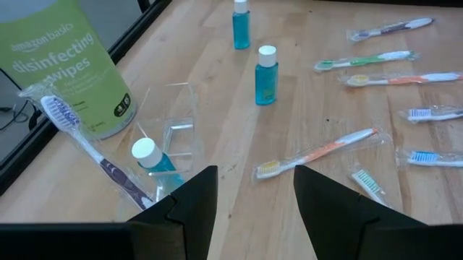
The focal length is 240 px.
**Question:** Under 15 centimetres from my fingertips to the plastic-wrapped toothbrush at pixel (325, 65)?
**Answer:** nope

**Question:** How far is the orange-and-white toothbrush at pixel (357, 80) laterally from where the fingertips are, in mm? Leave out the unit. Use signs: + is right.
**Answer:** 192

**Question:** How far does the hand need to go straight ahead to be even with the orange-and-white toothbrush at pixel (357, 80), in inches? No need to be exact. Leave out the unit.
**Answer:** 11

